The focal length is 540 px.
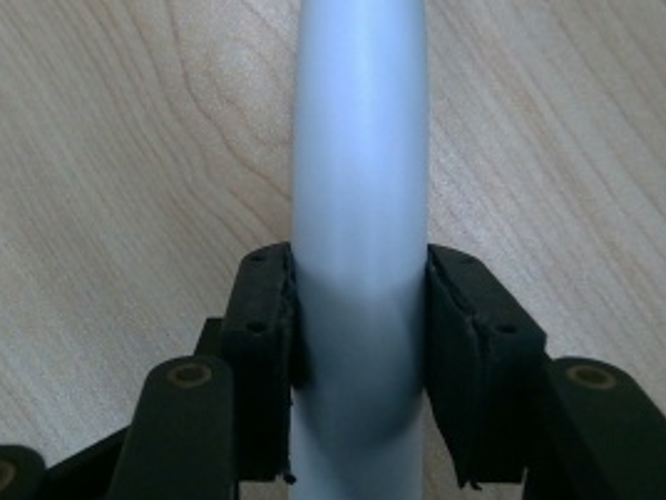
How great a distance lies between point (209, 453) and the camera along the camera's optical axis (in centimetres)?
5.6

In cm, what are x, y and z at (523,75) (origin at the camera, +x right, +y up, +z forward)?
(3.8, 3.5, 11.1)

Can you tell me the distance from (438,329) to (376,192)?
0.079 feet

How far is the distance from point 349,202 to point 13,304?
0.261 feet

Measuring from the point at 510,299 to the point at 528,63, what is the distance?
0.06 meters

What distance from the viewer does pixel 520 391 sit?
7.4 cm

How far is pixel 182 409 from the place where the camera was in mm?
63

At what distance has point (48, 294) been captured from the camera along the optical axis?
11.3 centimetres

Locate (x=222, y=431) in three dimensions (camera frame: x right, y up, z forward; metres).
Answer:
(-0.012, -0.020, 0.059)

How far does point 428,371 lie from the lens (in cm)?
9.2

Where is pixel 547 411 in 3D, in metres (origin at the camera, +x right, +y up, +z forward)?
(0.027, -0.020, 0.068)

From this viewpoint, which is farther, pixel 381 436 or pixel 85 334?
pixel 85 334

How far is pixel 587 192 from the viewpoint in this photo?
112 millimetres

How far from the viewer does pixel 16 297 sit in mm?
113

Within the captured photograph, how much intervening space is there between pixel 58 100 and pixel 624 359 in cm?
13.0

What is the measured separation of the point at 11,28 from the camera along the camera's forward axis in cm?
10.9

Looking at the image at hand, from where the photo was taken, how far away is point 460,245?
0.11 m

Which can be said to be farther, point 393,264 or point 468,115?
point 468,115

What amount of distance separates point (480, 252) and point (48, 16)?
102mm

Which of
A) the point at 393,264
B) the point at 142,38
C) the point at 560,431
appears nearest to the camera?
the point at 560,431

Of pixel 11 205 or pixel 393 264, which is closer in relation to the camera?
pixel 393 264

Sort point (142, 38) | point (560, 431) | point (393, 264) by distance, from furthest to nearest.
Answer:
point (142, 38) → point (393, 264) → point (560, 431)

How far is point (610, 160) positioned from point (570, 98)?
0.01 meters
